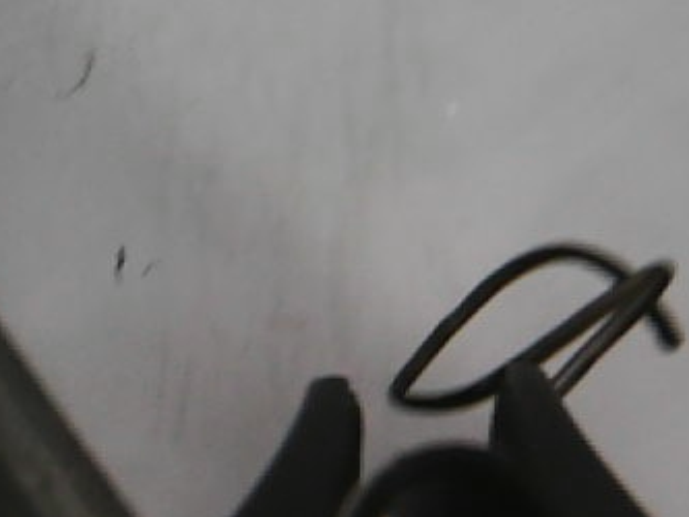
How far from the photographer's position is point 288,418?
0.199m

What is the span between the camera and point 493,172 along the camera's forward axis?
0.609 feet

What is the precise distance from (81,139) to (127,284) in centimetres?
3.6

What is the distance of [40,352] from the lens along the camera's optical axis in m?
0.230

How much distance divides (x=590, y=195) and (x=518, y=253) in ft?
0.054

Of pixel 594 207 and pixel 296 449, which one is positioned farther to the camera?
pixel 594 207

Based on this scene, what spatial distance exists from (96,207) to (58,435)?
4.8 centimetres

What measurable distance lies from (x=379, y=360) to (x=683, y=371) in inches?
2.18

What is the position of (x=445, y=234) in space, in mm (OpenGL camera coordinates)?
(19, 4, -186)

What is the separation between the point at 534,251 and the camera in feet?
0.586

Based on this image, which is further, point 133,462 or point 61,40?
point 61,40

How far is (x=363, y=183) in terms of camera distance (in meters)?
0.196

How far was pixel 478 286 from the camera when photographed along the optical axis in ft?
0.598

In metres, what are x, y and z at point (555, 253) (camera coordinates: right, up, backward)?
(0.037, 0.001, -0.177)

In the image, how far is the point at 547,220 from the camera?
17.9 centimetres

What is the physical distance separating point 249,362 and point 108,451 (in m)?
0.039

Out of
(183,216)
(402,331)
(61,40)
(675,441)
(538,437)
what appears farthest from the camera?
(61,40)

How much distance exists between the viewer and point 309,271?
199 millimetres

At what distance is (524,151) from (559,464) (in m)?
0.102

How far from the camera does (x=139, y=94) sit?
224mm

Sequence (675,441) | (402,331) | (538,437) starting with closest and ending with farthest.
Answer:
(538,437) → (675,441) → (402,331)

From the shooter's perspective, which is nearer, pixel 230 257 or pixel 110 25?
pixel 230 257

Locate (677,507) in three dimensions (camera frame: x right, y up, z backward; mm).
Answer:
(53, -39, -162)
